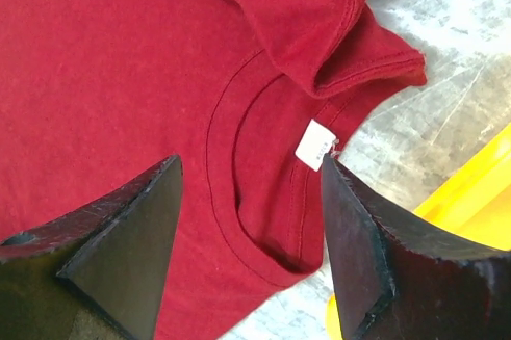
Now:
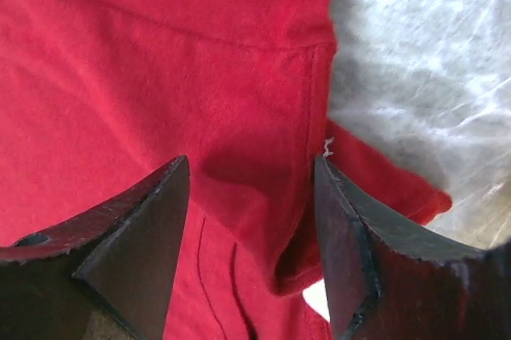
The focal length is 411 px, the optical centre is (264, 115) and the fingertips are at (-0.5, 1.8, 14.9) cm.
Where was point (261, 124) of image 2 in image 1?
out of view
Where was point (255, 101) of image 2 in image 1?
out of view
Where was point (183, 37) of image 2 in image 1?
out of view
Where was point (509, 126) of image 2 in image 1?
[471, 35]
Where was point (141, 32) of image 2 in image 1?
out of view
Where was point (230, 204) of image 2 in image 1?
[284, 34]
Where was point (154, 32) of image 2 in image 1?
out of view
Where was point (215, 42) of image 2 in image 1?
out of view
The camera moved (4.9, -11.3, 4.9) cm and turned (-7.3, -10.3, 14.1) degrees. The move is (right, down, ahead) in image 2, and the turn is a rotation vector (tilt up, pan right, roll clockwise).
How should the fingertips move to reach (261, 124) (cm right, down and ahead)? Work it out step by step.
In image 1: out of view, so can't triangulate
Depth by eye: about 16.1 cm
Right of the camera = (x - centre x) * depth / focal length = (261 - 264) * 16.1 / 411 = -0.1 cm
Down from the camera = (y - centre y) * depth / focal length = (124 - 115) * 16.1 / 411 = 0.4 cm
Offset = (right, down, depth) - fingertips = (-0.1, 0.4, 16.1) - (-0.5, 1.8, 14.9) = (0.4, -1.4, 1.2) cm
Between the fingers? no
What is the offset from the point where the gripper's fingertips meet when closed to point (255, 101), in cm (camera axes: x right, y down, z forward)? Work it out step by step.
In image 1: out of view, so can't triangulate
Depth by eye: about 16.3 cm
Right of the camera = (x - centre x) * depth / focal length = (255 - 264) * 16.3 / 411 = -0.4 cm
Down from the camera = (y - centre y) * depth / focal length = (101 - 115) * 16.3 / 411 = -0.6 cm
Offset = (right, down, depth) - fingertips = (-0.4, -0.6, 16.3) - (-0.5, 1.8, 14.9) = (0.1, -2.4, 1.4) cm
Between the fingers? no
